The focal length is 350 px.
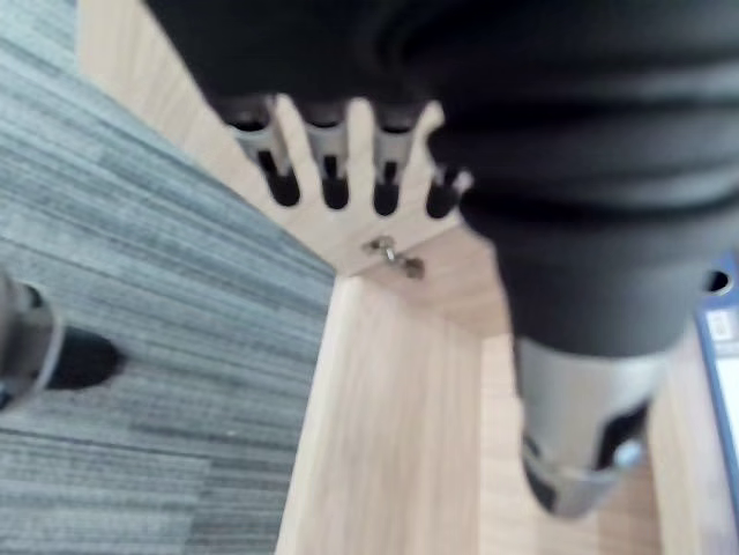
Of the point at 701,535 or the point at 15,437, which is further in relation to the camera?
the point at 15,437

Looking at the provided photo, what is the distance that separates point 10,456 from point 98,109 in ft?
1.350

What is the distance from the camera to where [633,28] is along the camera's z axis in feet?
0.111

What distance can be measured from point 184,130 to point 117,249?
166 mm

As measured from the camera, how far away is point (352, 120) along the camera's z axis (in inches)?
13.27

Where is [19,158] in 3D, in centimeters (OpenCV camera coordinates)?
(-40.4, -13.9, 38.8)

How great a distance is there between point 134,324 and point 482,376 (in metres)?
0.590

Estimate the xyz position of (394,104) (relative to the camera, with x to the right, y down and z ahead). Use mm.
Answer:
(3, -37, 72)

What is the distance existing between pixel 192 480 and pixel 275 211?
35.4cm

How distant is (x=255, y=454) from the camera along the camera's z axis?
46.9 centimetres

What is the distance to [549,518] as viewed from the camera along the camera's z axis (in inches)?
20.60

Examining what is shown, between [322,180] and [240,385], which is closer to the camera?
[322,180]

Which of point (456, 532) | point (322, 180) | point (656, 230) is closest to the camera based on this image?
point (656, 230)

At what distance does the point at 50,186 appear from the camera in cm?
40.1

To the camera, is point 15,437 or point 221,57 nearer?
point 221,57

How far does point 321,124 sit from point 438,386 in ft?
1.875

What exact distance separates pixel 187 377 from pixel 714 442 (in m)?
0.538

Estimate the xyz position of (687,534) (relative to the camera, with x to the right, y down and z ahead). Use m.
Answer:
(0.170, 0.139, 0.188)

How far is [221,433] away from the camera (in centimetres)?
44.9

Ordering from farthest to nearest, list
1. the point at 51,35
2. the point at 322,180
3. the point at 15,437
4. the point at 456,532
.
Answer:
the point at 456,532 → the point at 51,35 → the point at 15,437 → the point at 322,180

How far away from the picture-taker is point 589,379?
0.152 feet

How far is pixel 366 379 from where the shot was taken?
1.728 feet

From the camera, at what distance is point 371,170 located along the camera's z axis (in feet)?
1.248
